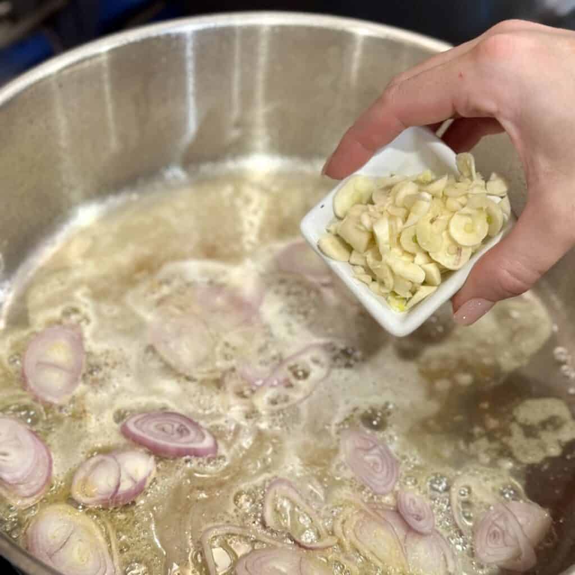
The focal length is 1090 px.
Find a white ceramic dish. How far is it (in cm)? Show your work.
Position in the image: (407, 164)
Endpoints: (389, 331), (407, 129)
Span in the image = √((407 - 389)² + (331 - 129)²) = 203 px
Real span ≈ 8.7 cm
Distance from the camera = focal length · real span / span in the image = 1090 · 8.7 / 203 = 46.7 cm
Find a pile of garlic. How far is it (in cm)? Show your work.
Position in the image: (414, 228)
Endpoints: (327, 255), (507, 198)
Span in the image = √((507 - 327)² + (255 - 198)²) = 189 px
Real span ≈ 7.7 cm
Distance from the camera = focal length · real span / span in the image = 1090 · 7.7 / 189 = 44.4 cm
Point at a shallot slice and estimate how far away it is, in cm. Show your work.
Position in the image: (169, 434)
Endpoints: (123, 424), (216, 446)
Span in the image = √((216 - 123)² + (446 - 424)²) = 96 px
Real span ≈ 4.2 cm
Distance from the camera = focal length · real span / span in the image = 1090 · 4.2 / 96 = 47.7 cm
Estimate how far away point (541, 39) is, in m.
0.41
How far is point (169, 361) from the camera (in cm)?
50.8
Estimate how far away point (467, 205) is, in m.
0.44
